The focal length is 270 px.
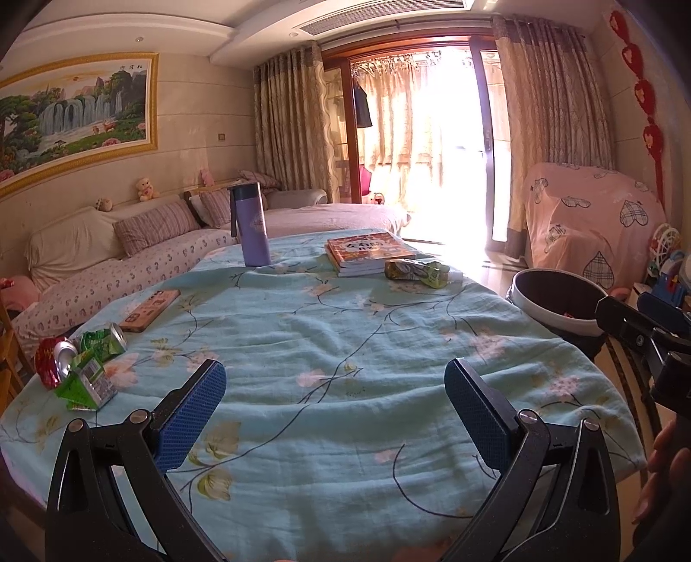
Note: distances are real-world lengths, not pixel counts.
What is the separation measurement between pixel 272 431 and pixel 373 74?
3.856m

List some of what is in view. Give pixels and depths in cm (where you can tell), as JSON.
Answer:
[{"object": "crushed red can", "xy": [49, 361]}, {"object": "purple flask", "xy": [253, 227], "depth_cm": 54.9}, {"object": "light blue flowered tablecloth", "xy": [345, 346], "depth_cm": 31.8}, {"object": "green snack wrapper", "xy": [87, 384]}, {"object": "flat wooden box", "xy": [149, 309], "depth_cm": 43.7}, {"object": "crushed green can", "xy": [103, 340]}]

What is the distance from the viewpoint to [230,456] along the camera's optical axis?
7.00 inches

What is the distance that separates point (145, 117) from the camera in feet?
5.329

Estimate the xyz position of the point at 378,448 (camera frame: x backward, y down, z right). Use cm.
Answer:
(-18.4, 13.2, 3.7)

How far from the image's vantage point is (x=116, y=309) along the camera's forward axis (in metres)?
0.450

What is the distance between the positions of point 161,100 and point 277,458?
2.899 m

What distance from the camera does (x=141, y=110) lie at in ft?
5.120

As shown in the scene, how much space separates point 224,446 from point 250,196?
1.576 ft

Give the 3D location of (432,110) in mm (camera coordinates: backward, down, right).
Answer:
(-2813, -2304, 1319)

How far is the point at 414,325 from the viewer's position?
1.124 ft

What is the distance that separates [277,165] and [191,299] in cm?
273.9

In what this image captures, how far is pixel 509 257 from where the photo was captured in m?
1.936

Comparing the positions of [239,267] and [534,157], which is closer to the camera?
[239,267]

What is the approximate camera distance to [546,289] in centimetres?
40.3

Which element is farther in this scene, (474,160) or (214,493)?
(474,160)

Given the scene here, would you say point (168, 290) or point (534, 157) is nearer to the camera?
point (168, 290)

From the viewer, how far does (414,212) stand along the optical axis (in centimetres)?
360.1
